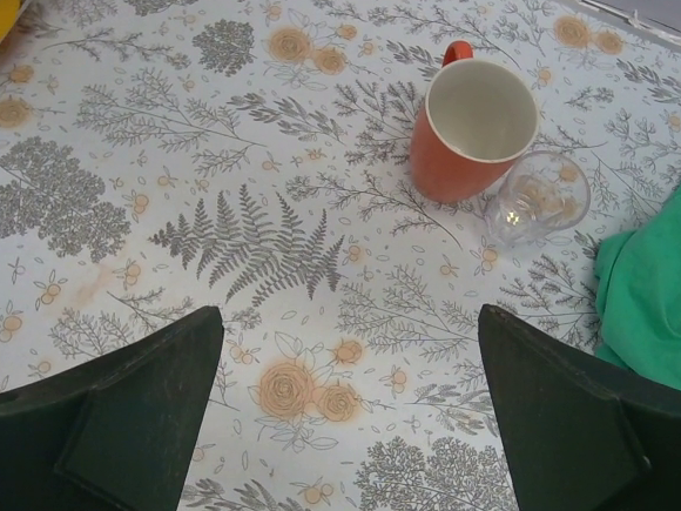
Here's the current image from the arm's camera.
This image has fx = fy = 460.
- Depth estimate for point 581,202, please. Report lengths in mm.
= 377
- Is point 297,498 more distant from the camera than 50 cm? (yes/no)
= No
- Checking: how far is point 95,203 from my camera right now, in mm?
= 383
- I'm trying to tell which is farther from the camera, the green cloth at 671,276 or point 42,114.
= point 42,114
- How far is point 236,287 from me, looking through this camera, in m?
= 0.372
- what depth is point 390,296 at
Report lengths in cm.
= 37.7
